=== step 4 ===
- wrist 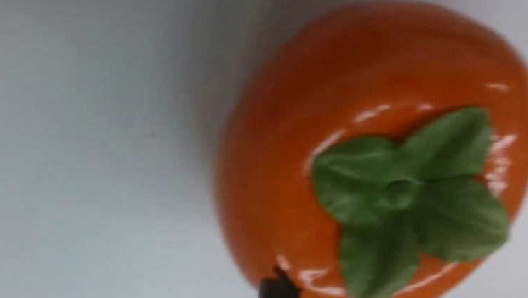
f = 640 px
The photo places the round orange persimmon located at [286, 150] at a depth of 14.5 centimeters.
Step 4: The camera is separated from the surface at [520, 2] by 21.5 centimeters.
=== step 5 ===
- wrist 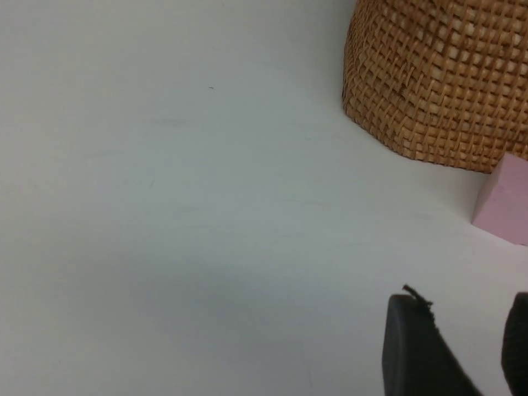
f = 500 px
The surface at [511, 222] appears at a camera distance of 28.3 centimeters.
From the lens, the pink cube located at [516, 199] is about 27.3 centimeters away.
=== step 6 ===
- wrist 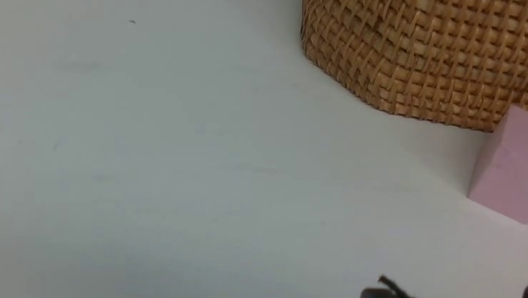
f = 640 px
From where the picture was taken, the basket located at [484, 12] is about 30.2 centimeters away.
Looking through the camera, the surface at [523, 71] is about 32.1 centimeters away.
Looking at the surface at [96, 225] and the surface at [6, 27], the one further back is the surface at [6, 27].
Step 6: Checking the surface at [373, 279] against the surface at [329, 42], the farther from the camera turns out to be the surface at [329, 42].
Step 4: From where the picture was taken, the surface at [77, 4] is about 18.1 centimeters away.
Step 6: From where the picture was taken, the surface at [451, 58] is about 31.7 centimeters away.
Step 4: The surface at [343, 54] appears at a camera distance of 14.7 centimeters.
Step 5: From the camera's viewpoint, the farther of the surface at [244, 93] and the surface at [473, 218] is the surface at [244, 93].
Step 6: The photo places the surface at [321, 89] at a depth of 34.5 centimeters.
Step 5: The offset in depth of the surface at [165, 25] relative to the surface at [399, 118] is 8.9 centimeters.
